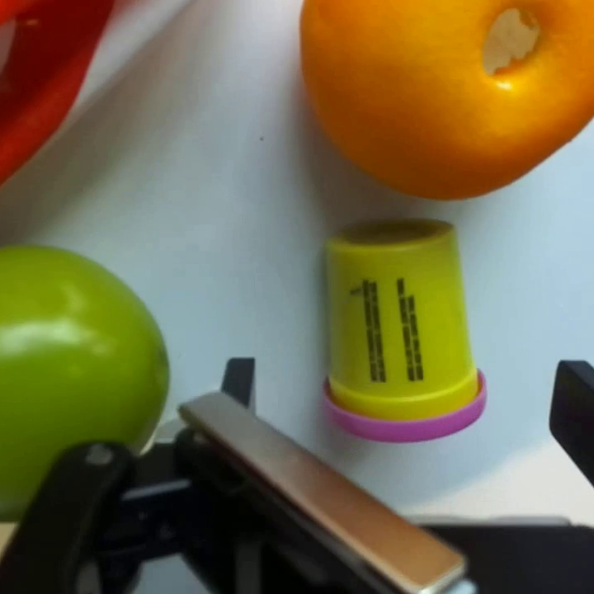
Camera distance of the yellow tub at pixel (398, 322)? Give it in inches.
6.7 in
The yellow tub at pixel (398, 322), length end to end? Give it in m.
0.060 m
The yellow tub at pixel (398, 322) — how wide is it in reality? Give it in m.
0.042 m
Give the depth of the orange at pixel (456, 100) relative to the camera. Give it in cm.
12.4 cm
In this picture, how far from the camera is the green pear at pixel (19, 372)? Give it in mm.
132 mm
